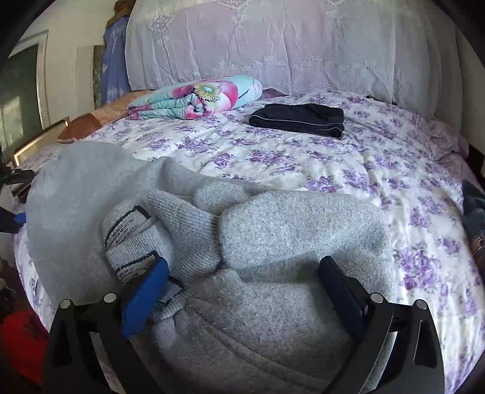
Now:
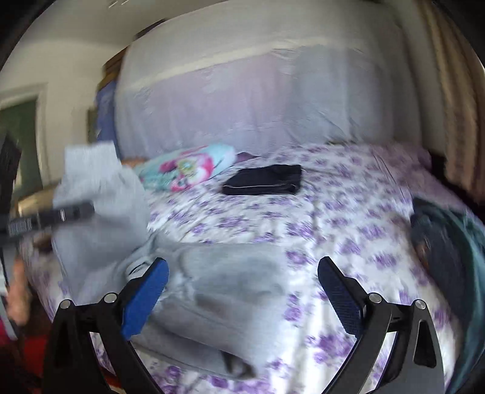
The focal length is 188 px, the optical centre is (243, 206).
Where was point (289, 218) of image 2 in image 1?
[343, 165]
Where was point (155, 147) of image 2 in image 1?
[169, 78]
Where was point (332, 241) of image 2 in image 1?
[399, 204]
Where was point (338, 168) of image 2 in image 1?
[380, 125]
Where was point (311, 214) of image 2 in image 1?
[364, 165]
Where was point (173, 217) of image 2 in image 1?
[186, 145]
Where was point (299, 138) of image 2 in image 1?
[338, 84]
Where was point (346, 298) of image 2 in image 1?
on the gripper
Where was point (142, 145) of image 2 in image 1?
[153, 75]
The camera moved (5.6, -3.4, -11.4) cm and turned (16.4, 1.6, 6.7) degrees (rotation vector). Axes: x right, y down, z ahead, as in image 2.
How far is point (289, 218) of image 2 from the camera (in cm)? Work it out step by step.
In image 1: (343, 165)
Lens distortion: too large to triangulate
Depth ≈ 41.3 cm
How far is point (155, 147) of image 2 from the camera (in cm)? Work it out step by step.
In image 1: (169, 78)
Lens distortion: too large to triangulate
Depth ≈ 110.8 cm
